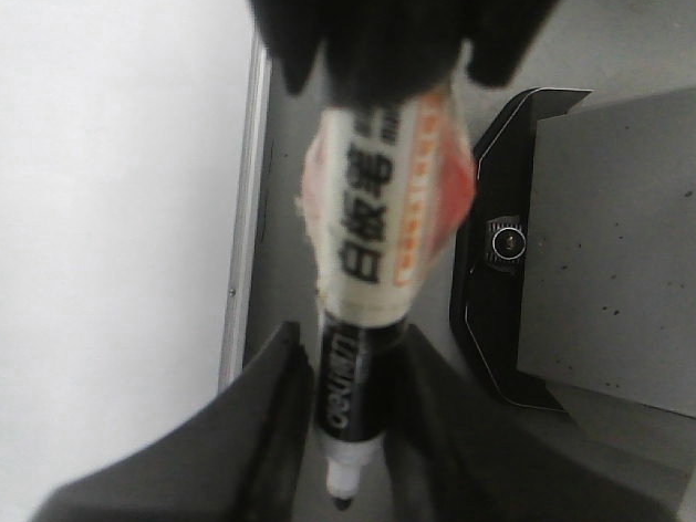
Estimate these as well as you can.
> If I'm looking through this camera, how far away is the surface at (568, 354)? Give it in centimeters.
67.5
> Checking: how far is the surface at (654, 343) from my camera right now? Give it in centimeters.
52.6
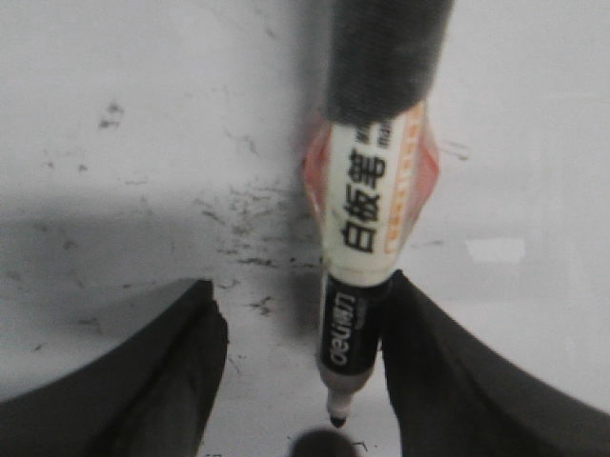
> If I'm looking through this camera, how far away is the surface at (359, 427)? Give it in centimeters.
16.5
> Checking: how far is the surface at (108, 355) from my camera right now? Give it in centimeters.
8.2
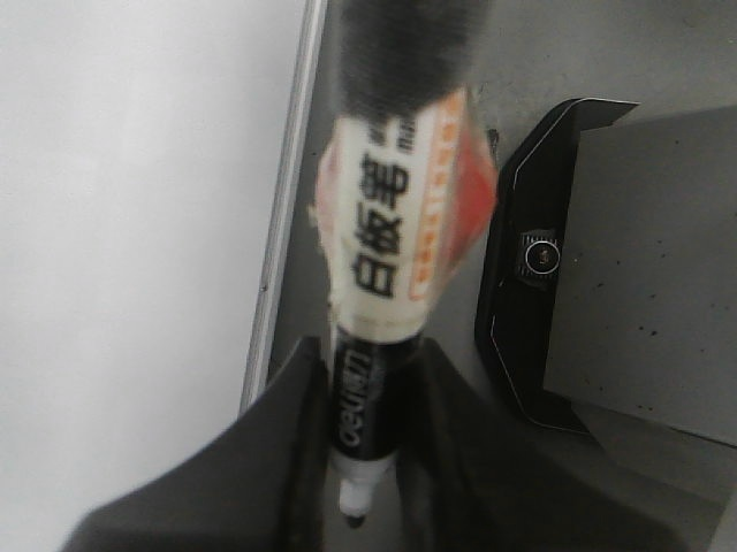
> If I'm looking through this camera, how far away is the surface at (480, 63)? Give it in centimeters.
103.1
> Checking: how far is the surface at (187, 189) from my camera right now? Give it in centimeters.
31.4
